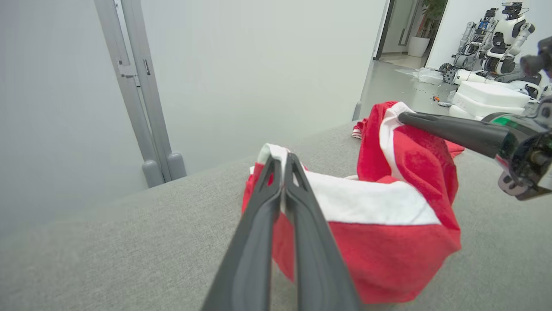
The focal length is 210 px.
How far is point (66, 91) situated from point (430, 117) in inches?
24.28

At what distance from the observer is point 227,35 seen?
558 mm

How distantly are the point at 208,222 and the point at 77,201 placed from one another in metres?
0.482

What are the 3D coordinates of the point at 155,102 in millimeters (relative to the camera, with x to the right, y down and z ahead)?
(-304, -118, 526)

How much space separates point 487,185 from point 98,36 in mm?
800

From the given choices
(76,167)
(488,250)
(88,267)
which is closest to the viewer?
(88,267)

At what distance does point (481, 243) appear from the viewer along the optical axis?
25.7cm

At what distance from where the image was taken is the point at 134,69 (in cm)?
46.9

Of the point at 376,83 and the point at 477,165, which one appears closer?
the point at 477,165

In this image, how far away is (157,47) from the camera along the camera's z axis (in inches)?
18.75

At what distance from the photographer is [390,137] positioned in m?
0.197

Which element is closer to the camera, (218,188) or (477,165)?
(218,188)

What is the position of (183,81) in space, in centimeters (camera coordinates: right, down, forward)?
(-23.9, -17.5, 54.3)

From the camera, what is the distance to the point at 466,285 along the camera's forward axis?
211 millimetres

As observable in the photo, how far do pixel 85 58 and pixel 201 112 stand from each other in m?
0.276

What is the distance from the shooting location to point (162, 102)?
53.6 centimetres

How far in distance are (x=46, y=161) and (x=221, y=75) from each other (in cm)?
45.1

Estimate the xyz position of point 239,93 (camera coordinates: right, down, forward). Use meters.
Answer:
(-0.112, -0.175, 0.656)

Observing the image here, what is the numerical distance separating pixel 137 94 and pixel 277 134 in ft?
1.603

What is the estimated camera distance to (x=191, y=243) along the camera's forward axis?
23.2 centimetres

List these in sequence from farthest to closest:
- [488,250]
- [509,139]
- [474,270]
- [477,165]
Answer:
1. [477,165]
2. [488,250]
3. [474,270]
4. [509,139]

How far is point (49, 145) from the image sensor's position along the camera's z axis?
42.7cm

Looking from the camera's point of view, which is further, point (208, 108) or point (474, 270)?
point (208, 108)
